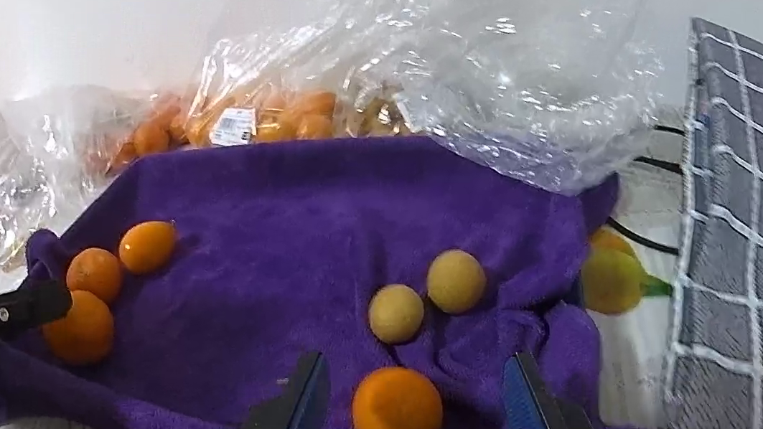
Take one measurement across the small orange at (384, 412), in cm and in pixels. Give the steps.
True span ≈ 3.2 cm
Opposite edges: (352, 414), (443, 410)
Apparent span = √((443 − 352)² + (414 − 410)²) = 91 px
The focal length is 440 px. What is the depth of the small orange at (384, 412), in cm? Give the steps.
Distance from the camera = focal length × true span / apparent span = 440 × 3.2 / 91 = 15.5 cm
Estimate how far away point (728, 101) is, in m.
0.220
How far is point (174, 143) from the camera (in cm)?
41.8
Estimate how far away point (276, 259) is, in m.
0.249
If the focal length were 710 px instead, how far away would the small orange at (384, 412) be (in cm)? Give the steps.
Distance from the camera = focal length × true span / apparent span = 710 × 3.2 / 91 = 25.0 cm
